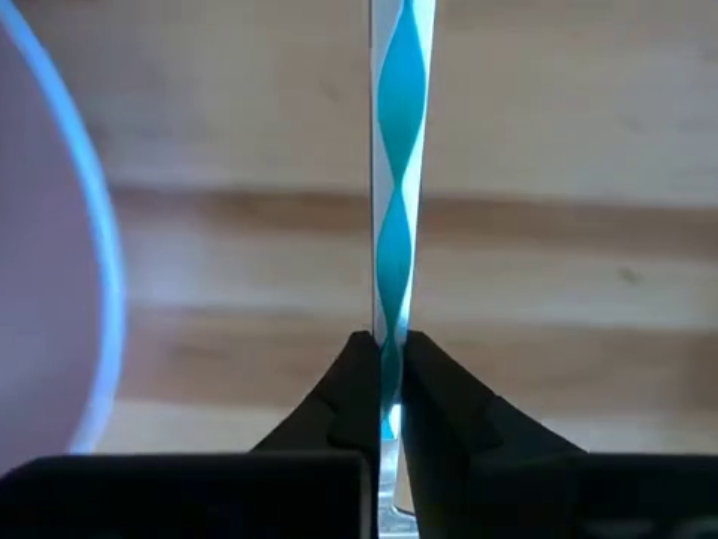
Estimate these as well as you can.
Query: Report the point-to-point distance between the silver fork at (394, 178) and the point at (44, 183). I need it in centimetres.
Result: 13.2 centimetres
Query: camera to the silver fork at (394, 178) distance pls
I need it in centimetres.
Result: 8.5 centimetres
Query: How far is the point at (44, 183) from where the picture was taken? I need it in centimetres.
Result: 15.8 centimetres
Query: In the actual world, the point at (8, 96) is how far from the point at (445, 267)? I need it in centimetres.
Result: 14.9 centimetres
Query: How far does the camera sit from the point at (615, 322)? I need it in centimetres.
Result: 16.8 centimetres
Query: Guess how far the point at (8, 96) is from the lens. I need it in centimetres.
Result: 14.9 centimetres
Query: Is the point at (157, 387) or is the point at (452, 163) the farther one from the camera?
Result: the point at (157, 387)
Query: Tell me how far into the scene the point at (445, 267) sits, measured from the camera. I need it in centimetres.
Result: 16.5 centimetres
